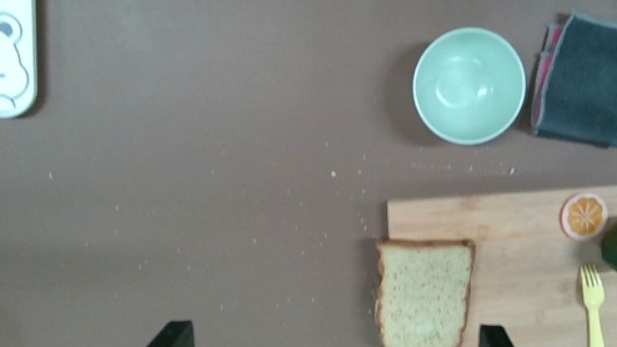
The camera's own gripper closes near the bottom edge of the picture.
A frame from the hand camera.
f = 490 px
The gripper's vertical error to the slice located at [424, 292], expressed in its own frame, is 13.8cm down.
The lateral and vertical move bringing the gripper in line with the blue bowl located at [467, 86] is 12.1cm right and 9.8cm up.
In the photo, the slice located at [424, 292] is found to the right of the gripper.
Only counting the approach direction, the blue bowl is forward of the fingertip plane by 39.3cm.
